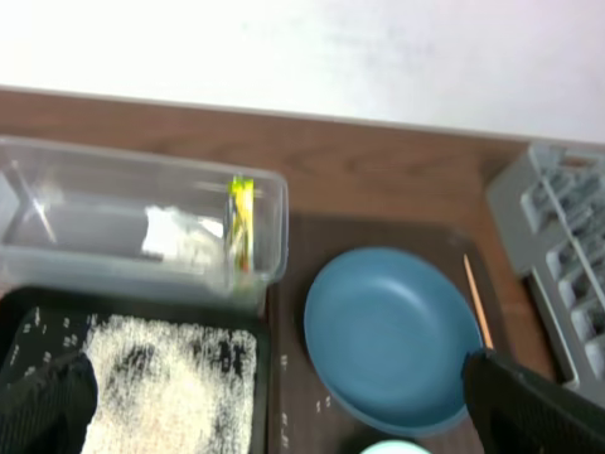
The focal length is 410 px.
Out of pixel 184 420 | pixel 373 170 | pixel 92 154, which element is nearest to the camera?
pixel 184 420

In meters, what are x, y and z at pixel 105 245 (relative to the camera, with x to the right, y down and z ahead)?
(-0.230, 0.021, 0.463)

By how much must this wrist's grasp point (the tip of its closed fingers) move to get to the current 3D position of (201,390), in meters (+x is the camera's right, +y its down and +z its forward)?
(-0.096, 0.131, 0.313)

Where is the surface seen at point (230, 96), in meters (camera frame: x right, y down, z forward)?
(-0.113, -0.202, 0.628)

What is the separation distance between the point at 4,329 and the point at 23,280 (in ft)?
0.16

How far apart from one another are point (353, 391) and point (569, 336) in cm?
27.1

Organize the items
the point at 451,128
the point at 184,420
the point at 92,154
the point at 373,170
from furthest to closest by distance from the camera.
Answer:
the point at 451,128, the point at 373,170, the point at 92,154, the point at 184,420

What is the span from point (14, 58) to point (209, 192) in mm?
351

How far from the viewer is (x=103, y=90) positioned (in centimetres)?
59.1

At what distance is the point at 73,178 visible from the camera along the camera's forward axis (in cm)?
45.0

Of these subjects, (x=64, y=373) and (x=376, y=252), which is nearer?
(x=64, y=373)

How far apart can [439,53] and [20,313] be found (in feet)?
2.06

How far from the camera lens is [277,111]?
662 millimetres

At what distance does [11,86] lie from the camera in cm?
56.8

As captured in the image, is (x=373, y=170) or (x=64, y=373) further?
(x=373, y=170)

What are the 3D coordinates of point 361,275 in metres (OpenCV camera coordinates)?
(0.070, 0.059, 0.501)

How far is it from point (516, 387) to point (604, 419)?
0.01 meters

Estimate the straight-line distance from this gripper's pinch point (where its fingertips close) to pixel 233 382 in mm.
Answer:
356

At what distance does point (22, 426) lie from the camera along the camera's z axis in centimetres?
6.9

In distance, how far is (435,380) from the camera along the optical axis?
464 millimetres

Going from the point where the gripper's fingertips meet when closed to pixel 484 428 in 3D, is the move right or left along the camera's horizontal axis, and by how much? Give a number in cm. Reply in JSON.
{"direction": "right", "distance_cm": 4.4}

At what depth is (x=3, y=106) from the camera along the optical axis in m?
0.55

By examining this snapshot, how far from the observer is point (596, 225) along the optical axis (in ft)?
2.03

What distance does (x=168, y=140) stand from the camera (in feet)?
1.91

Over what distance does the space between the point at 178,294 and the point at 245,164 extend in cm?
24.7

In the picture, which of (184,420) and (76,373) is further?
(184,420)

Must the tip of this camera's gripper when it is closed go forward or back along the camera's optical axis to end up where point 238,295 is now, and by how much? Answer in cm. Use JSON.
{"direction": "forward", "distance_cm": 32.0}
